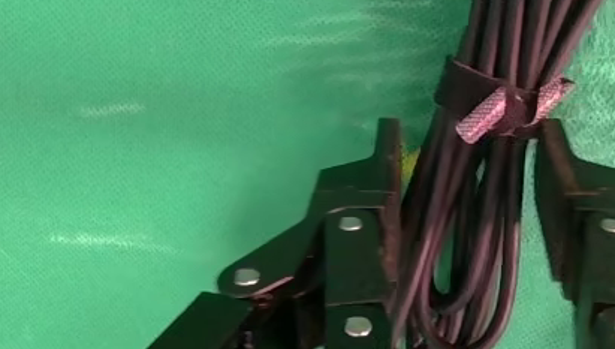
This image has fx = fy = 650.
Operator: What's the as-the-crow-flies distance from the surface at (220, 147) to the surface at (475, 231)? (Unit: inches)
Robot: 3 in.
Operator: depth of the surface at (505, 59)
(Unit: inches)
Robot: 5 in.
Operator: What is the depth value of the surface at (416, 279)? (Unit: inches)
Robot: 6 in.
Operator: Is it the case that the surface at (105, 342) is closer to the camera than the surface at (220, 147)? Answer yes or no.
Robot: No.
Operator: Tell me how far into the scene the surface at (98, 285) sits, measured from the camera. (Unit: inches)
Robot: 8 in.
